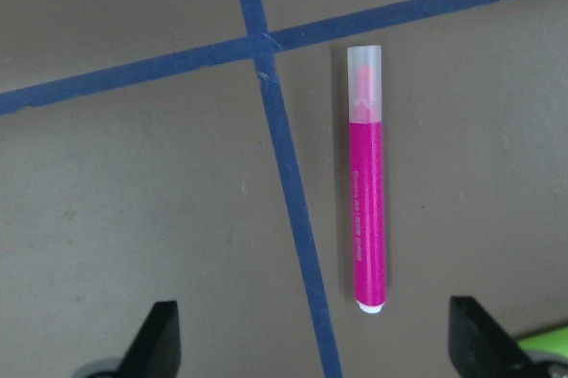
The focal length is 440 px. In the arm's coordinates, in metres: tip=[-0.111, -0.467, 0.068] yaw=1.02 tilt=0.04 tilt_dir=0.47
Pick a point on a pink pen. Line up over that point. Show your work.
Pink pen: at (364, 65)
Spot straight below the gripper: (297, 244)
Offset right in the picture ~ 0.031 m
Offset up in the picture ~ 0.091 m
Picture right, in the arm's axes = (cos(yaw), sin(yaw)) = (cos(1.02), sin(1.02)) = (0.523, 0.852)
Picture up, in the arm's axes = (-sin(yaw), cos(yaw)) = (-0.852, 0.523)
Move = offset right * picture right + offset up * picture up = 0.031 * (0.523, 0.852) + 0.091 * (-0.852, 0.523) = (-0.061, 0.074) m
Target = tip + move = (-0.111, -0.467) + (-0.061, 0.074) = (-0.172, -0.393) m
Distance to move = sqrt((-0.061)**2 + 0.074**2) = 0.096 m
Already lined up (within 0.02 m)? 0.096 >= 0.02, so no
